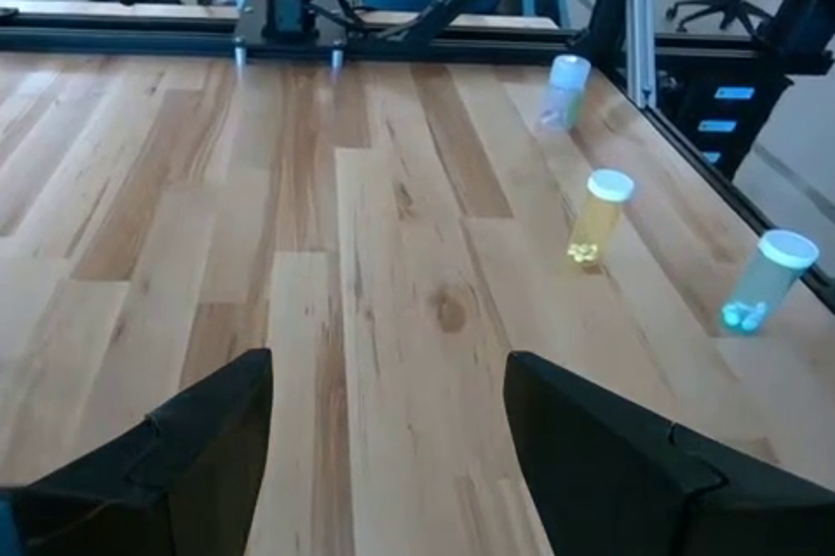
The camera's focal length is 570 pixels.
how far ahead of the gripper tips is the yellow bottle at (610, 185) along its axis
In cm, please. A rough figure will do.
25 cm
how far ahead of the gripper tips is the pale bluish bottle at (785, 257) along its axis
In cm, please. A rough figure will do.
20 cm
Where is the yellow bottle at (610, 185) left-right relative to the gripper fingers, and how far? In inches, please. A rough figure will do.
6 in to the right
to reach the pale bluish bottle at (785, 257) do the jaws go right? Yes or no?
yes
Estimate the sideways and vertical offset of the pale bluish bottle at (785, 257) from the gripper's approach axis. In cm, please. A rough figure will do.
23 cm to the right and 4 cm down
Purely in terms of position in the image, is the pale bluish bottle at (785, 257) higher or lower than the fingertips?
higher
